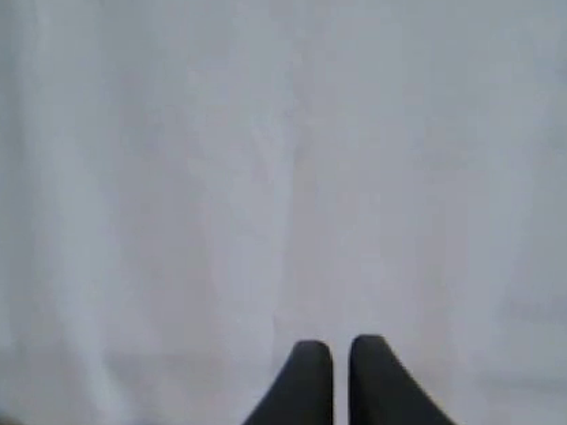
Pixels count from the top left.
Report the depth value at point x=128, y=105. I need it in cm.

78.2 centimeters

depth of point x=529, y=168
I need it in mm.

730 millimeters

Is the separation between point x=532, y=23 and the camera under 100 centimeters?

yes

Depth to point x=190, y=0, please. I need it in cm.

73.5 centimeters

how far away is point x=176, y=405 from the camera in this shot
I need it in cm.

89.1 centimeters

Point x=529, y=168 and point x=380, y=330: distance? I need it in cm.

25.9 centimeters

